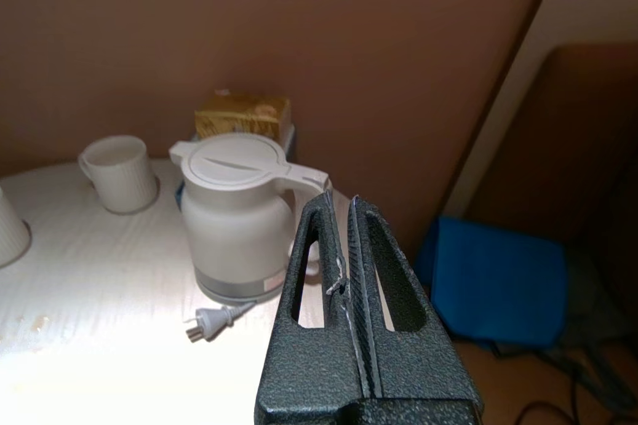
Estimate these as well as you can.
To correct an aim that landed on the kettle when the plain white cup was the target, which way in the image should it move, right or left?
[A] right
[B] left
[B]
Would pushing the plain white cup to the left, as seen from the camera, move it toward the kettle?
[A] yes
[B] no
[B]
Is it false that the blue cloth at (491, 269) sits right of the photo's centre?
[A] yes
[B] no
[B]
